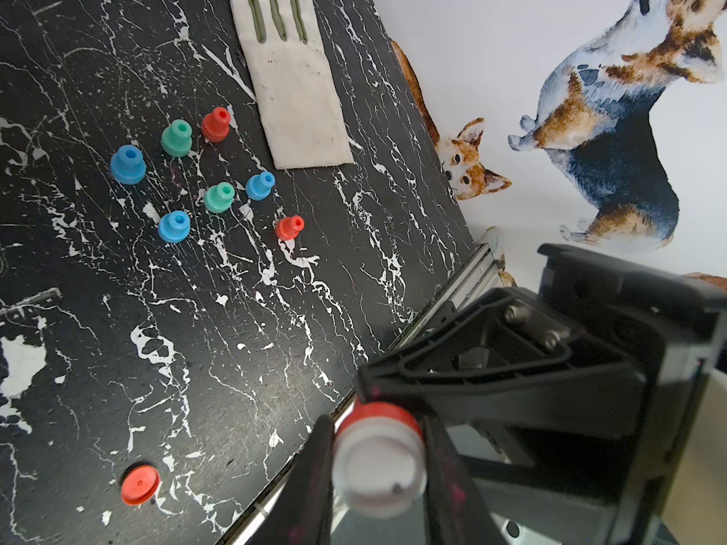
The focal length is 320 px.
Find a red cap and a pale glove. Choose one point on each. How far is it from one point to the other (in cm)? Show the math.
Red cap: at (217, 121), depth ≈ 33.1 cm
Pale glove: at (299, 105), depth ≈ 43.6 cm
Difference in the image plane ≈ 8.4 cm
Depth difference = 43.6 − 33.1 = 10.5 cm
Straight-line distance = √(difference in the image plane² + depth difference²) = √(8.4² + 10.5²) = 13.4 cm
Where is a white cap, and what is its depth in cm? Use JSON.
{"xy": [378, 447], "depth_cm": 8.0}
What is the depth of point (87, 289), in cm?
26.9
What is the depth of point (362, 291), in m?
0.461
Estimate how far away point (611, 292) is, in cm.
11.1
